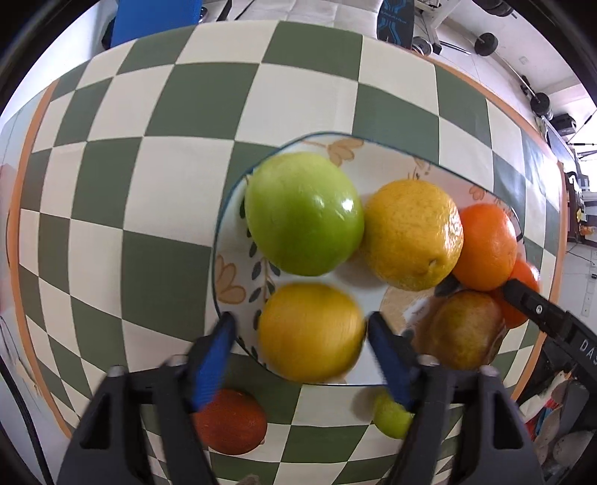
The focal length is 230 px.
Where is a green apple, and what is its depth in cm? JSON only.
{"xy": [303, 211], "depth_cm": 9.0}
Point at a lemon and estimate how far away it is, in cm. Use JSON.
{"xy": [312, 327], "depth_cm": 10.1}
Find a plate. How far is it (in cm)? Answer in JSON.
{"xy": [243, 278], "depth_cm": 13.4}
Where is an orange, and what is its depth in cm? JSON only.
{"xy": [484, 266], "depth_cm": 11.5}
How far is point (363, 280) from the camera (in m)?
0.152
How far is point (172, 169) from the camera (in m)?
0.139
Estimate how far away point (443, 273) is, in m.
0.092
